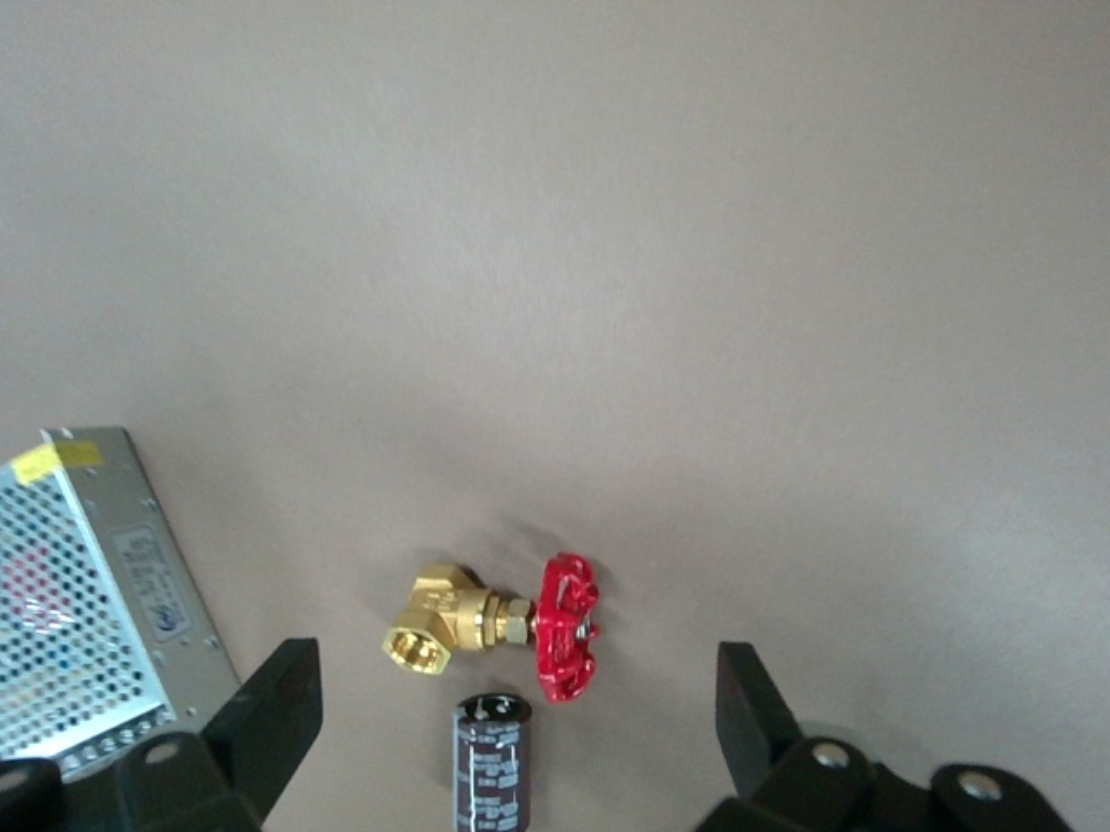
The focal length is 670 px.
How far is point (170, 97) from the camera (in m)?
0.283
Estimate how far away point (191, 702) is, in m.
0.261
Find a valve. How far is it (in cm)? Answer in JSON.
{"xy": [453, 614], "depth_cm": 24.4}
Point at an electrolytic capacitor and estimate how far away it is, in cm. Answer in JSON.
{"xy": [491, 720], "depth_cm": 25.3}
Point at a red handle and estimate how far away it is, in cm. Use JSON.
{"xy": [568, 597], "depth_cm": 23.3}
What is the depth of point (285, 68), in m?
0.276
